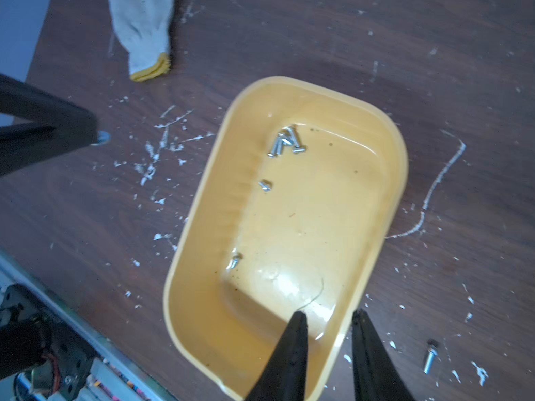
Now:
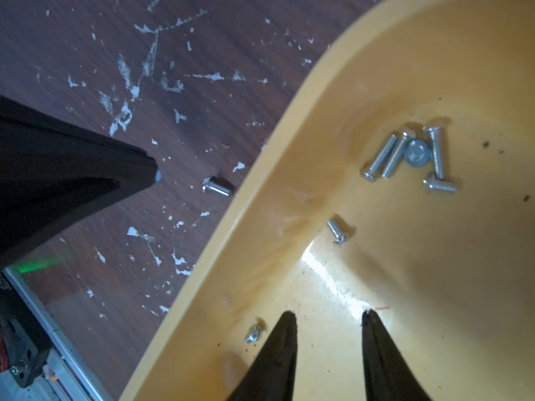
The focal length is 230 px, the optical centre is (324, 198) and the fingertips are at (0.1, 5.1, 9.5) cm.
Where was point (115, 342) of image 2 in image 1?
[148, 322]
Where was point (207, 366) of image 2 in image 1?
[210, 287]
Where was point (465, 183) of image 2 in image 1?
[308, 146]
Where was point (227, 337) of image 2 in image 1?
[220, 267]
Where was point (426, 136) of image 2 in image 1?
[288, 132]
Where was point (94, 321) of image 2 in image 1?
[131, 314]
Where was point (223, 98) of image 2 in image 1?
[204, 145]
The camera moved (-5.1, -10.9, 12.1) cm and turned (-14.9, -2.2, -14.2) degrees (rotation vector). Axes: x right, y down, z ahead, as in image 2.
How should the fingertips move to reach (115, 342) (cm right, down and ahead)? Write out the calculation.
Same point in image 1: (148, 322)
Lens distortion: small
With the camera's turn undone = (148, 322) rotated by (14.9, 2.2, 14.2) degrees = (158, 212)
Disparity in y = 212 - 342 = -130 px
Pixels from centre = 212 - 198 = 14 px
Depth = (focal length × move down - pixels from centre × move ahead) / disparity = (230 × (-10.9) - 14 × 12.1) / (-130) = (-2507 - 169.4) / (-130) = -2676.4 / (-130) = 20.6 cm
Right of the camera ≈ -18.9 cm
Down from the camera ≈ 12.1 cm
From the fingertips = (right, down, depth) - fingertips = (-18.9, 12.1, 20.6) - (0.1, 5.1, 9.5) = (-19.0, 7.0, 11.1) cm
Would the fingertips close on that exact spot? no
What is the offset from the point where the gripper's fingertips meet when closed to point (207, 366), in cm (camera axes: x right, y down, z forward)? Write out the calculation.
Same point in image 1: (210, 287)
Lens distortion: small
With the camera's turn undone = (210, 287) rotated by (14.9, 2.2, 14.2) degrees = (216, 196)
Disparity in y = 196 - 366 = -170 px
Pixels from centre = 196 - 198 = -2 px
Depth = (focal length × move down - pixels from centre × move ahead) / disparity = (230 × (-10.9) - (-2) × 12.1) / (-170) = (-2507 - (-24.2)) / (-170) = -2482.8 / (-170) = 14.6 cm
Right of the camera ≈ -7.5 cm
Down from the camera ≈ 10.0 cm
From the fingertips = (right, down, depth) - fingertips = (-7.5, 10.0, 14.6) - (0.1, 5.1, 9.5) = (-7.6, 4.9, 5.1) cm
Would the fingertips close on that exact spot? no
